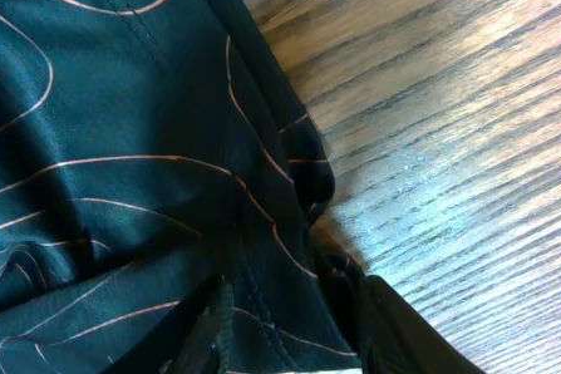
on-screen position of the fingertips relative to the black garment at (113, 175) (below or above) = below
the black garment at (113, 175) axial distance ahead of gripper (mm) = 23
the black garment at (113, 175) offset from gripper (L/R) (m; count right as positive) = -0.048
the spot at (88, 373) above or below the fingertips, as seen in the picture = below
